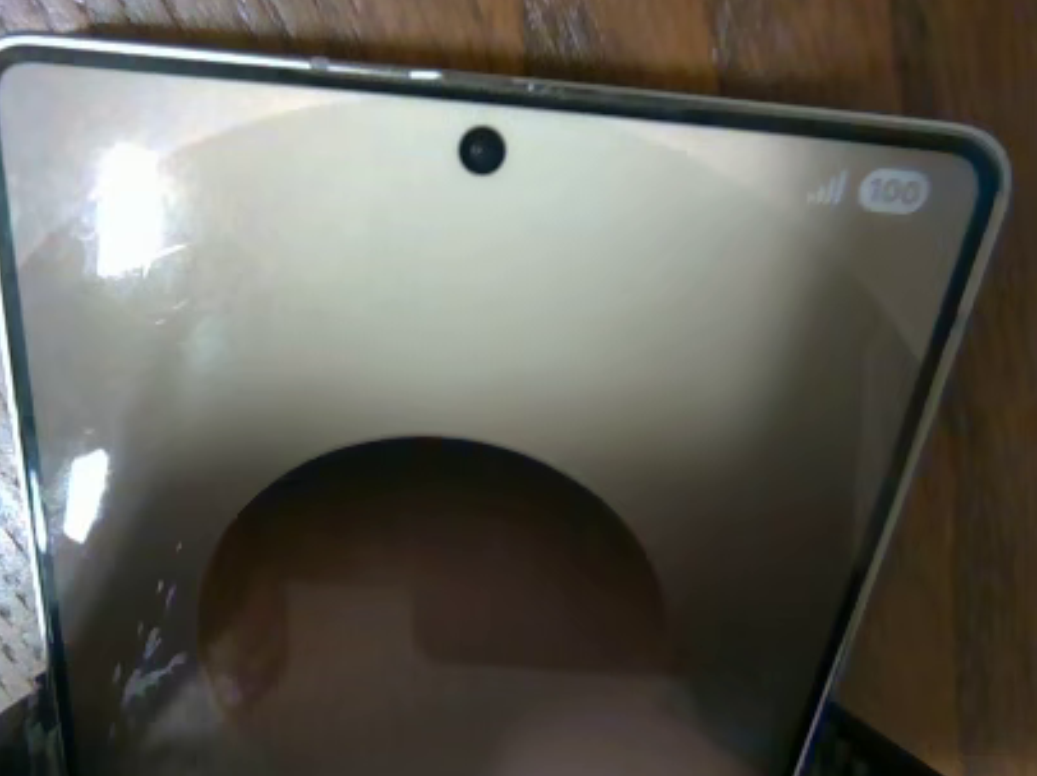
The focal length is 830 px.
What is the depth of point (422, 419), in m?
0.077
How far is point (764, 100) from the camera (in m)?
0.068
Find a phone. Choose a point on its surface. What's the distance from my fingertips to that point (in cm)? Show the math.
Where the fingertips would meet: pixel (440, 740), depth ≈ 9.5 cm
Phone: pixel (484, 343), depth ≈ 7.3 cm
Forward = object depth - fingertip depth = 7.3 - 9.5 = -2.2 cm
Right of the fingertips ≈ 0.4 cm
Down from the fingertips ≈ -4.3 cm
Straight-line distance = √(forward² + right² + down²) = √((-2.2)² + 0.4² + (-4.3)²) = 4.8 cm
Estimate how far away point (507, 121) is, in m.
0.066
